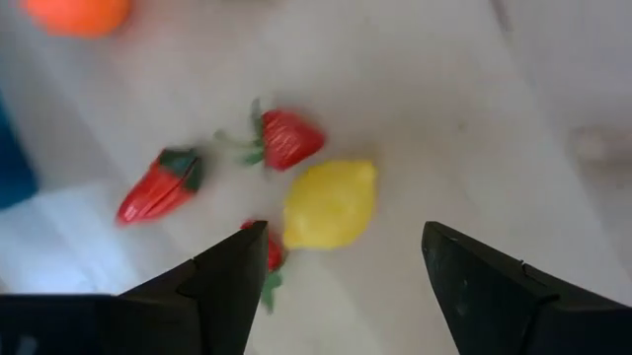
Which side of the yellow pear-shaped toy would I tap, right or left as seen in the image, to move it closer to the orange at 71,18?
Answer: right
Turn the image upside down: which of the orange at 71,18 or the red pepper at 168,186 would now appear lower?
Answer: the orange
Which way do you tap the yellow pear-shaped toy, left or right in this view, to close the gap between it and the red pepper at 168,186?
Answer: left
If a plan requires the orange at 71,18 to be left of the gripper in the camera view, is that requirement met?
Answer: yes
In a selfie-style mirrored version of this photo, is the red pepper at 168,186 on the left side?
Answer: no
